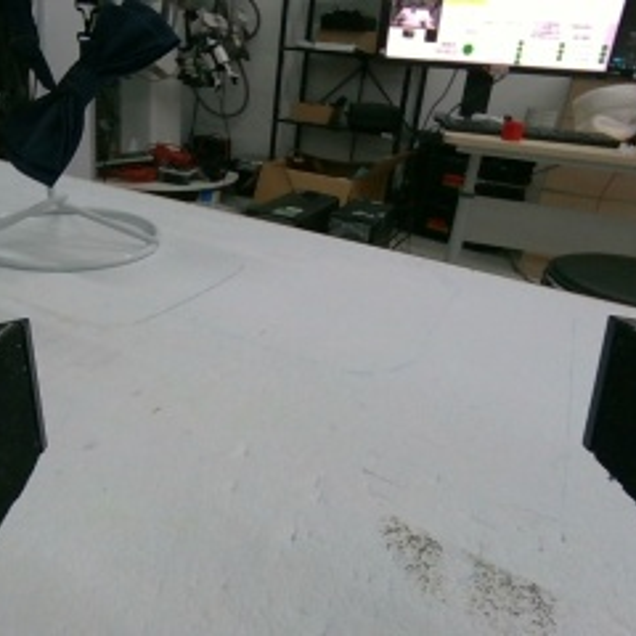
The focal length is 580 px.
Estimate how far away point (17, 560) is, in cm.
16.2
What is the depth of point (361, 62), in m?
3.00
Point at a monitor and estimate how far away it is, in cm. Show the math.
Location: (518, 33)
Endpoints: (385, 37), (613, 37)
Size in pixels = 613 − 385 = 228 px
Real size ≈ 57.1 cm
Depth = focal length × real size ÷ size in pixels = 580 × 57.1 ÷ 228 = 145.3 cm
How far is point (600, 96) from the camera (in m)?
1.51
